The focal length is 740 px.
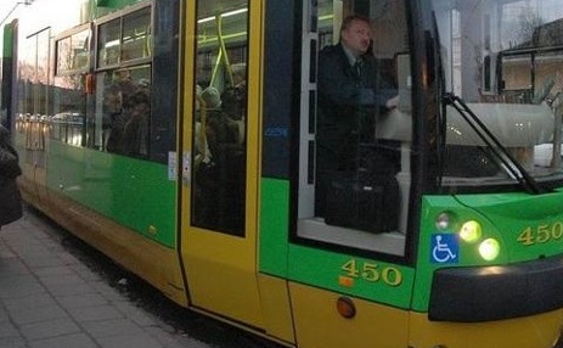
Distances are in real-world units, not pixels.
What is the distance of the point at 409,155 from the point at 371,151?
23 centimetres

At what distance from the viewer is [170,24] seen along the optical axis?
4908mm

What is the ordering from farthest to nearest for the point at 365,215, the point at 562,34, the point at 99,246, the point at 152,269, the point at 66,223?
the point at 66,223 > the point at 99,246 > the point at 152,269 > the point at 562,34 > the point at 365,215

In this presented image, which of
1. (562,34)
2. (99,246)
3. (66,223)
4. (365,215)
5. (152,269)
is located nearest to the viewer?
(365,215)

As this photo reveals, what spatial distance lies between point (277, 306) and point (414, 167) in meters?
1.19

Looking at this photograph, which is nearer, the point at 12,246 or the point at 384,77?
the point at 384,77

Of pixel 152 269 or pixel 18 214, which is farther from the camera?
pixel 18 214

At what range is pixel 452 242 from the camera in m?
3.57

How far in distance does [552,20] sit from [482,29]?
2.23 feet

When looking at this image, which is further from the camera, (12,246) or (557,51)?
(12,246)

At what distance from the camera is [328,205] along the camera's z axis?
3.91m

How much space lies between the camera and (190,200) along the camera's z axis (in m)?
4.72

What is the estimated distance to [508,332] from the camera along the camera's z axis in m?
3.80

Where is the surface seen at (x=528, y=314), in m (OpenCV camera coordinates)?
(1.21, 0.69, 3.72)

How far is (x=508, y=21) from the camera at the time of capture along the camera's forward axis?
4096 millimetres

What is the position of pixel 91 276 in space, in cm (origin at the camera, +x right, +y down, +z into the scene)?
(-167, 91, 648)

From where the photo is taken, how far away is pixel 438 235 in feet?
11.7

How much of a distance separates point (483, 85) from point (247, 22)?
1372 millimetres

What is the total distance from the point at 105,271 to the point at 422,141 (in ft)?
13.9

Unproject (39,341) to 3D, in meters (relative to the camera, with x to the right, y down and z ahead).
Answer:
(-1.52, 1.05, 4.61)

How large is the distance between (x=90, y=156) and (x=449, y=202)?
4099 mm

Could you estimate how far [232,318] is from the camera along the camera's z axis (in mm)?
4567

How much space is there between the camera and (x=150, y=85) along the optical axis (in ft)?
17.2
